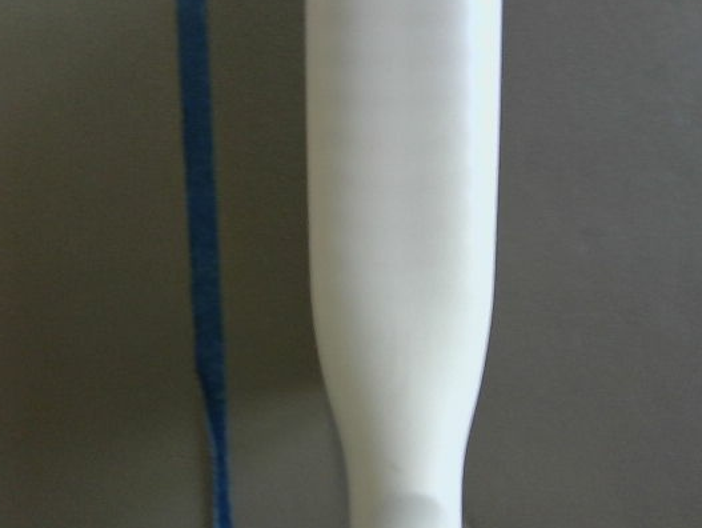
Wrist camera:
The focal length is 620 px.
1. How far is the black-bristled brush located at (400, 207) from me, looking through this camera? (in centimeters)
Roughly 9.8 centimeters
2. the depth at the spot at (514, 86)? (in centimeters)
Roughly 17.9 centimeters
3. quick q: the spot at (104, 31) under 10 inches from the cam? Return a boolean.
True
